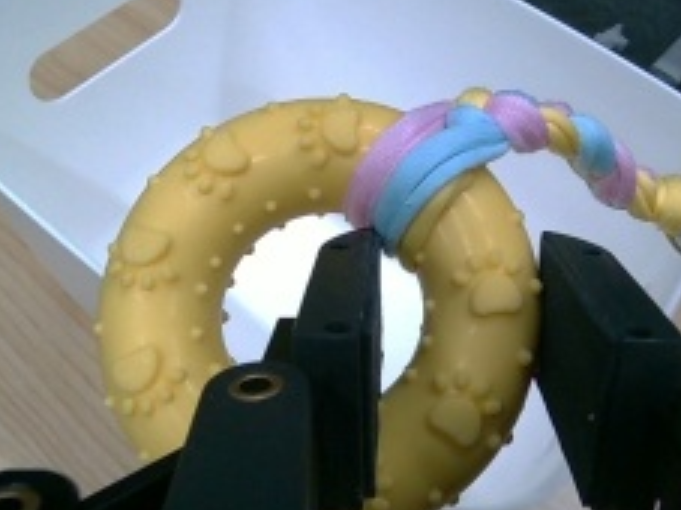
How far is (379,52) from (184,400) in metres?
0.259

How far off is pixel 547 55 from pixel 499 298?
0.648 ft

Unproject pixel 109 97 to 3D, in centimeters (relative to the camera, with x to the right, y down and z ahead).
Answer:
(-10.7, -7.4, 31.8)

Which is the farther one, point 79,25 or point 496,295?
point 79,25

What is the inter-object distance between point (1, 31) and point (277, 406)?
0.248m

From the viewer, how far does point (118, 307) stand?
10.5 centimetres

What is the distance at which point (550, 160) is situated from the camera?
293 mm

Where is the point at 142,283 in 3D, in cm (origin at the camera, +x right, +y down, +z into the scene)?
(-3.0, 0.4, 10.5)

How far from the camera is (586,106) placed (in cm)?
26.2

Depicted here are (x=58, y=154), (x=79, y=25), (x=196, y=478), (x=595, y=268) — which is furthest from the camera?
(x=58, y=154)

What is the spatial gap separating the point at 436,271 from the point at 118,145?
278 millimetres

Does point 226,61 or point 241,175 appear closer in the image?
point 241,175

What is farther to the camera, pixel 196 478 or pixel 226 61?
pixel 226 61

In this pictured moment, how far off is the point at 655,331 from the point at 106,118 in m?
0.300

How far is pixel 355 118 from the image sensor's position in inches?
4.22

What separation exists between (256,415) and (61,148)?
282 mm

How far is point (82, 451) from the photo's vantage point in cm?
30.9

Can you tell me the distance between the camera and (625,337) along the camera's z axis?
0.232ft

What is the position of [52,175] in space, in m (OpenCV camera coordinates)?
(-0.132, -0.037, 0.317)

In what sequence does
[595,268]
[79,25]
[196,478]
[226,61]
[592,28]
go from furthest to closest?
[592,28] > [226,61] > [79,25] > [595,268] > [196,478]

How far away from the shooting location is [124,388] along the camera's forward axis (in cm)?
10.1

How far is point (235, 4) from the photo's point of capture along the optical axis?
0.342m

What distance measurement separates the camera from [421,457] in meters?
0.093
